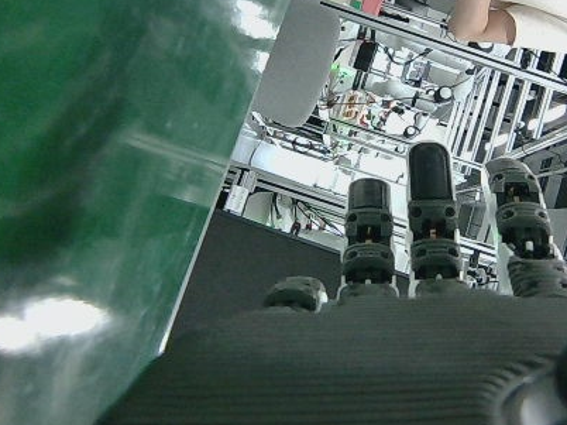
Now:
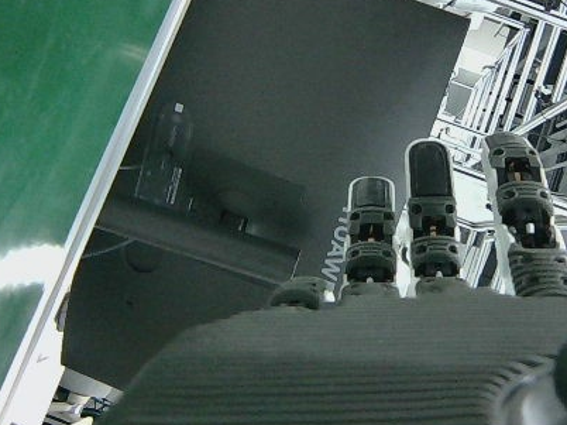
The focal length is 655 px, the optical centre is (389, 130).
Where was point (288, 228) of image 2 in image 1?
out of view
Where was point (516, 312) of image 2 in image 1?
on the gripper
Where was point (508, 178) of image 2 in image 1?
moved
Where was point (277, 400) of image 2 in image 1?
on the gripper
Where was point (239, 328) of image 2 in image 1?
on the gripper
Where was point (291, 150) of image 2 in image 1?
out of view
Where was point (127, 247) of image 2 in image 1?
out of view
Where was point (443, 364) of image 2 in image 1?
on the gripper
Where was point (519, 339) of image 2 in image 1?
on the gripper
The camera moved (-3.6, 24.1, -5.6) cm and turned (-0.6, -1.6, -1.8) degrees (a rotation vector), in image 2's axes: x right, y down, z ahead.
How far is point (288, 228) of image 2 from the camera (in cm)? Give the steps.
Same point in image 1: out of view, so can't triangulate
Depth ~ 63.6 cm
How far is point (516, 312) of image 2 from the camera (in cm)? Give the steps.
Same point in image 1: it moves with the camera, so can't triangulate
Depth ~ 9.2 cm
